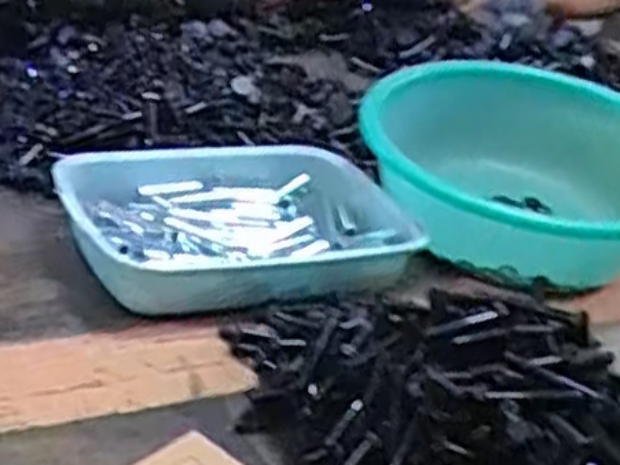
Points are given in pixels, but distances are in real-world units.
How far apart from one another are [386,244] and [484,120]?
0.275 metres

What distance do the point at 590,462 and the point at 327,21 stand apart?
51.65 inches

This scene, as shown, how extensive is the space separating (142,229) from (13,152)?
1.053 feet

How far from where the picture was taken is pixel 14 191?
1.027 metres

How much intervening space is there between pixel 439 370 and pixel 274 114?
68.9 centimetres

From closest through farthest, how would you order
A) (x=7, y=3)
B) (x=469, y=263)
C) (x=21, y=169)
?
1. (x=469, y=263)
2. (x=21, y=169)
3. (x=7, y=3)

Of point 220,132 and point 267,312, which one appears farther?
point 220,132

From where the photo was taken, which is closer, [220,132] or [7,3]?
[220,132]

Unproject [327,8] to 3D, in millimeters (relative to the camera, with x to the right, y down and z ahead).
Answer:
(33, -417, 1806)

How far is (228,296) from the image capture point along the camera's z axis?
32.69 inches

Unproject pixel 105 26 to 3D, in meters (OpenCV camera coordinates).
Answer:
(-0.290, -0.291, 1.348)

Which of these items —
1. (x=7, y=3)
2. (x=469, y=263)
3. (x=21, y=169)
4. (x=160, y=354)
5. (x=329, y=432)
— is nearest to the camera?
(x=329, y=432)

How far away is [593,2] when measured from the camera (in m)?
2.349

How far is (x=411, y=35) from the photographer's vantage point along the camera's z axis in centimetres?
177.5

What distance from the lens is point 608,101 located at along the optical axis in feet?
3.653

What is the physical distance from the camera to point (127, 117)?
1078 mm

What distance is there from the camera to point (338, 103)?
145.6 centimetres

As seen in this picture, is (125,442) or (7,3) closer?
(125,442)

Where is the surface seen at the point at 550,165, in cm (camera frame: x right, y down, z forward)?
(27.8, -7.8, 114.6)

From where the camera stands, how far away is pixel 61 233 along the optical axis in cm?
94.0

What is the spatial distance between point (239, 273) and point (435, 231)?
8.32 inches

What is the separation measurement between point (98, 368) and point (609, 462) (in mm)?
376

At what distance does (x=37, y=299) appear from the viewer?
2.692ft
